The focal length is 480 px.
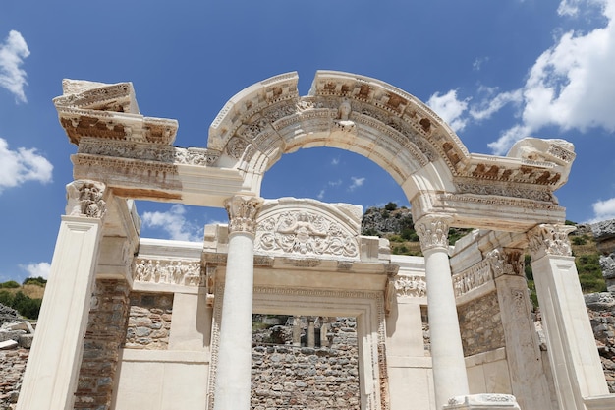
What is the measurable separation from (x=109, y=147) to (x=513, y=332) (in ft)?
26.7

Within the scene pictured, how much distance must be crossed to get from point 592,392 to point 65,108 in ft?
30.9

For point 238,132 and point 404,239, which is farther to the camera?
point 404,239

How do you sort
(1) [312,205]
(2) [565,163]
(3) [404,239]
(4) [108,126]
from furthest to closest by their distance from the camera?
(3) [404,239] → (1) [312,205] → (2) [565,163] → (4) [108,126]

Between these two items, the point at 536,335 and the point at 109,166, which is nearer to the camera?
the point at 109,166

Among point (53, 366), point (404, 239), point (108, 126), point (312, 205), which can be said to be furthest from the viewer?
point (404, 239)

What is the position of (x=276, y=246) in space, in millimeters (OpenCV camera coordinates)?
(-686, 915, 10750)

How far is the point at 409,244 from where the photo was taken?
52594mm

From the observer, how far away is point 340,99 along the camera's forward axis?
9148 millimetres

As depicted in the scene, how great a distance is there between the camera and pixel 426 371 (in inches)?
415

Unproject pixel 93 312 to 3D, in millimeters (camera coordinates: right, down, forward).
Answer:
(-4107, 2058, 9320)

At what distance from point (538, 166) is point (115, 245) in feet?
26.7

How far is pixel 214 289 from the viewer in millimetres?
10109

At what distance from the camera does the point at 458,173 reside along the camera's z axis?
8977 millimetres

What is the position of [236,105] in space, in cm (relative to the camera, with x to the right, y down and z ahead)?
(-120, -167, 818)

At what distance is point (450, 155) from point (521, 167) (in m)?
1.33

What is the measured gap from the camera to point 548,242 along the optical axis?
8.80 m

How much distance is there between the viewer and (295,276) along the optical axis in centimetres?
1062

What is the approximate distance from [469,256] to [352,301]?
291 cm

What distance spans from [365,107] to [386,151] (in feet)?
3.12

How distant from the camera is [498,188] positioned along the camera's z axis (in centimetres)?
914

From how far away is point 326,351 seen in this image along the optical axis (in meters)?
16.6

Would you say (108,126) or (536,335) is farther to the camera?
(536,335)
